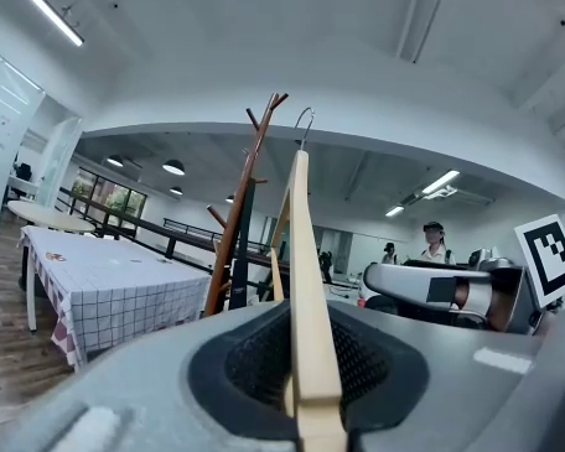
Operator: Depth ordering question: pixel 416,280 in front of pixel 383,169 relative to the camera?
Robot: yes
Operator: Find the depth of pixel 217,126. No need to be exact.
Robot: 1.8m
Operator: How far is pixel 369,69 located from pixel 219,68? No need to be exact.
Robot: 1.8m
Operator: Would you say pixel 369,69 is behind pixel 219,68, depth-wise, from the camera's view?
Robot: no
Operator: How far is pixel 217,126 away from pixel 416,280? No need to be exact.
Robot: 2.1m
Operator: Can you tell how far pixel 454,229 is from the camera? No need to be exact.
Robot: 3.7m
